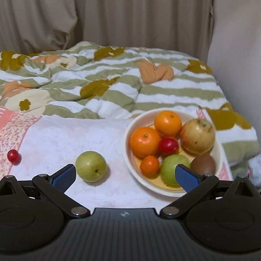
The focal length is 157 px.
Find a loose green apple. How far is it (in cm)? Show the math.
Position in the image: (91, 166)
Endpoints: (79, 154), (102, 177)
Size in pixels = sqrt((102 - 79)^2 + (177 - 154)^2) = 33 px
Actual size ≈ 5.5 cm
Depth = focal length * actual size / size in pixels = 157 * 5.5 / 33 = 26.2 cm
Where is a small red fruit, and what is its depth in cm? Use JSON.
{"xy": [12, 156], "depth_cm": 27.8}
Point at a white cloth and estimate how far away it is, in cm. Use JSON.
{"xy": [72, 137], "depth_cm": 33.7}
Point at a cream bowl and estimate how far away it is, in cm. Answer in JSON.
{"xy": [128, 154], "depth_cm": 27.6}
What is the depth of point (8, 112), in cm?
41.0
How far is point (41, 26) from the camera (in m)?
0.967
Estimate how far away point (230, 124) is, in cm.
46.6
